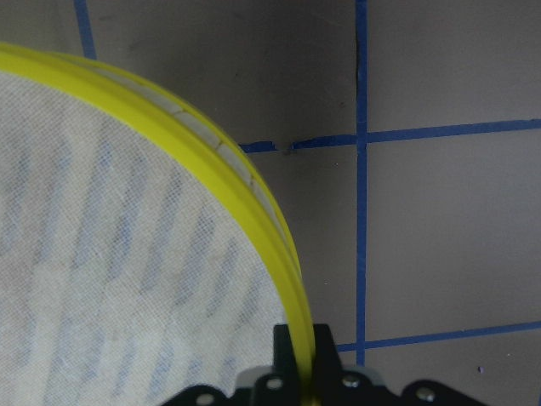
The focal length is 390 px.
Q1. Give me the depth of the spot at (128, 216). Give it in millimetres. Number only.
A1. 151

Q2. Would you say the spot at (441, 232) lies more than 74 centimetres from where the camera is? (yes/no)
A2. no

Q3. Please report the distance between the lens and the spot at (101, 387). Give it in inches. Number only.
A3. 7.0

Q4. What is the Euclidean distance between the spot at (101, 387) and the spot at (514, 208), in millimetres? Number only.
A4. 417

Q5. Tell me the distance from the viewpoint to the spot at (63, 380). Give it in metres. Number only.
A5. 0.175

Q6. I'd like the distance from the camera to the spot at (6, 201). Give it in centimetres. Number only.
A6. 14.7

